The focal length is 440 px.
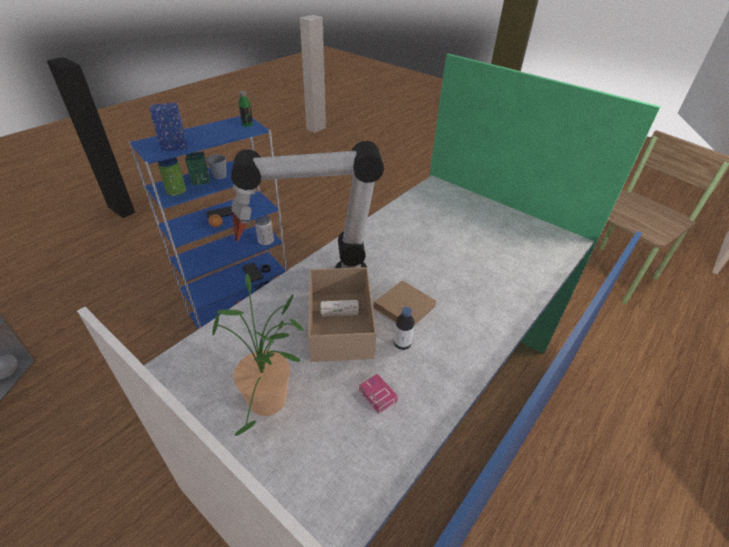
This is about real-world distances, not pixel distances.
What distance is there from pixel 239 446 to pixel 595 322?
7.170 feet

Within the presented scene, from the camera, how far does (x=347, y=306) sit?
4.876 feet

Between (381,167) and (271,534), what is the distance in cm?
98.8

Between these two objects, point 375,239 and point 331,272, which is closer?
point 331,272

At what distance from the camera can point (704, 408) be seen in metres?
2.159

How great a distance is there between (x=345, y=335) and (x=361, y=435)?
27.9cm

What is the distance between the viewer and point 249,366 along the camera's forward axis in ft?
3.929

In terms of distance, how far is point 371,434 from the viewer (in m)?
1.202

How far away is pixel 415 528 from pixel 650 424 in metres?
1.232

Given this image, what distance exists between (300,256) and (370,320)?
1586mm

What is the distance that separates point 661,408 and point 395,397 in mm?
1649

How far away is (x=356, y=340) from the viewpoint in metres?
1.325

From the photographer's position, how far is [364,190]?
4.620ft

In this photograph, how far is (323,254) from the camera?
1769 mm

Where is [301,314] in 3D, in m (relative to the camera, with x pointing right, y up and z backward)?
(-0.217, -0.142, -1.523)

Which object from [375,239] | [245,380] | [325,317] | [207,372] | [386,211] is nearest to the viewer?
[245,380]

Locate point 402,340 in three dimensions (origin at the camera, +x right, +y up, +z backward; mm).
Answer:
(119, -210, -1391)

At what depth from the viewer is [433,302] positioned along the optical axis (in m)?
1.540

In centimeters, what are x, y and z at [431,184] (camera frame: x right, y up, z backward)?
(33.2, 44.1, -220.2)

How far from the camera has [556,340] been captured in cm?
245.9

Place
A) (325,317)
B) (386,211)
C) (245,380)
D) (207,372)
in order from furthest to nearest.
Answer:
(386,211) → (325,317) → (207,372) → (245,380)

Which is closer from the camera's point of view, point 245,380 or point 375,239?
point 245,380
